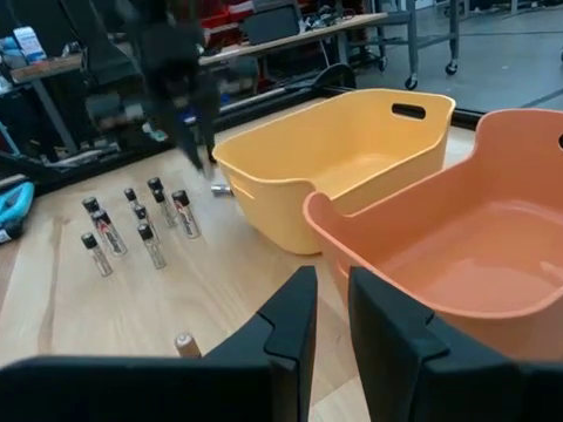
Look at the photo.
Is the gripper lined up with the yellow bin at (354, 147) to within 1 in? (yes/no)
no
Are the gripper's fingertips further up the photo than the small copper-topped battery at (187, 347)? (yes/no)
yes
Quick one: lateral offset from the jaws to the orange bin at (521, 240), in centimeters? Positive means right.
+15.1
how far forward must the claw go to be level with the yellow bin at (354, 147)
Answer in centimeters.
34.5
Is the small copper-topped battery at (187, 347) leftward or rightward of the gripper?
left
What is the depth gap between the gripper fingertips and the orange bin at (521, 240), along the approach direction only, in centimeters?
15.3
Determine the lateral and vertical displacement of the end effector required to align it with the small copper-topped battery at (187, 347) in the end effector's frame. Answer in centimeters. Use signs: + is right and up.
[-7.0, -8.3]
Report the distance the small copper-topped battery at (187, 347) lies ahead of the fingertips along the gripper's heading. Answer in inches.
2.7
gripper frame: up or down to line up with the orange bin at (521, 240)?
down
